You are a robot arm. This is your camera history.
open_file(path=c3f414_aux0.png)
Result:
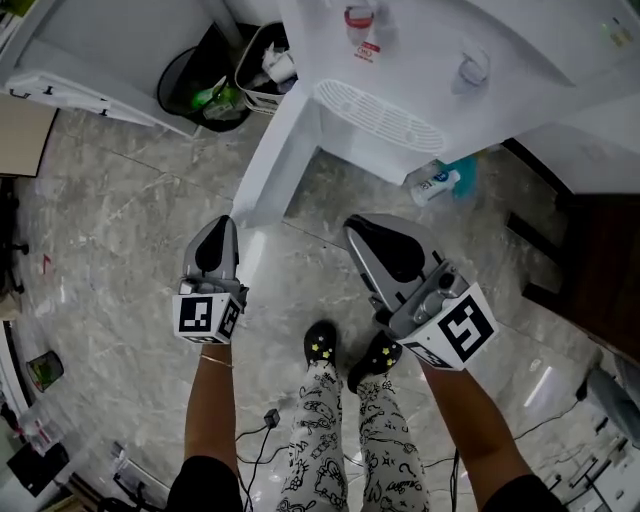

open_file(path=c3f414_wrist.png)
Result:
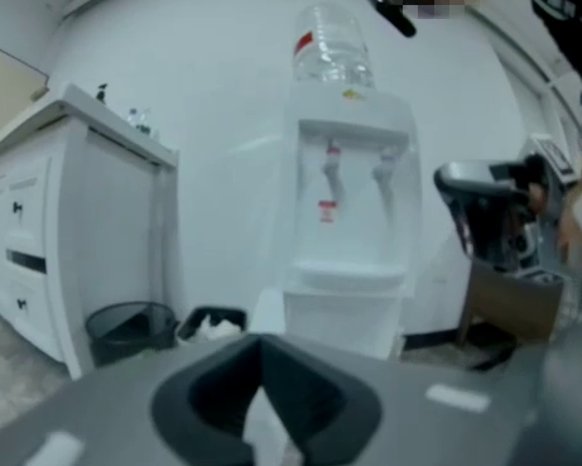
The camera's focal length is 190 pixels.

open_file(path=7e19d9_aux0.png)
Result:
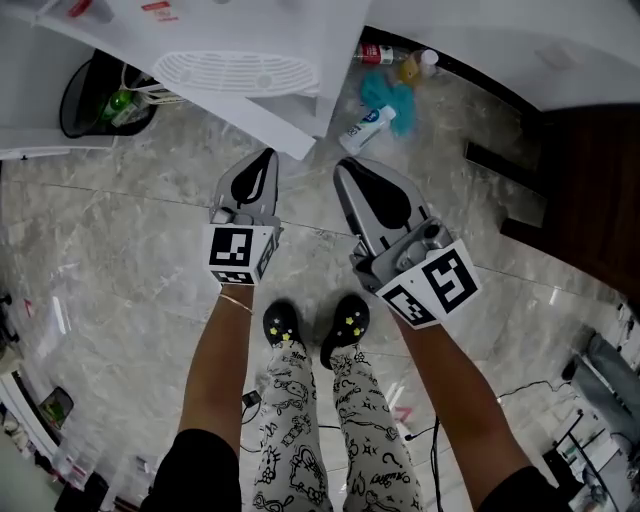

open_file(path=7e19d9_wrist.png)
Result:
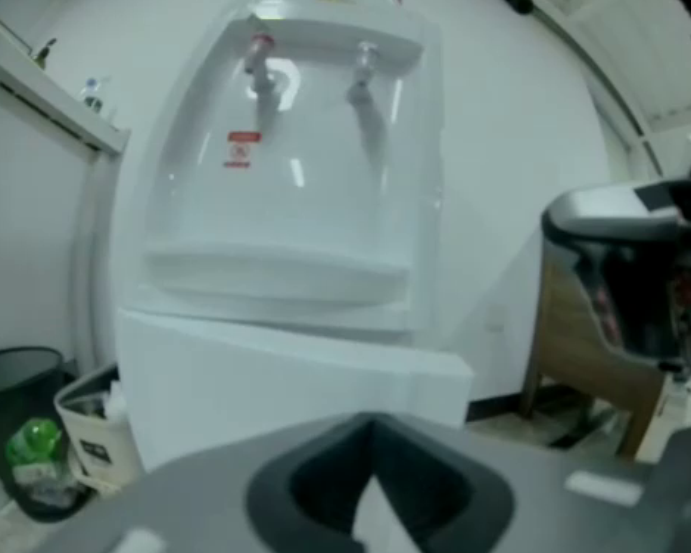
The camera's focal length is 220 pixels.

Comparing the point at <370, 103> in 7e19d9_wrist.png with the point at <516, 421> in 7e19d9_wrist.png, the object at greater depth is the point at <516, 421> in 7e19d9_wrist.png.
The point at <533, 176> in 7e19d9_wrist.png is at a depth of 669 millimetres.
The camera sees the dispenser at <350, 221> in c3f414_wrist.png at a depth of 405 millimetres.
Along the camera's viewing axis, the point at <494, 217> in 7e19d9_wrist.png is 630 millimetres out.
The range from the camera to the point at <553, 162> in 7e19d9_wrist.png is 699 millimetres.
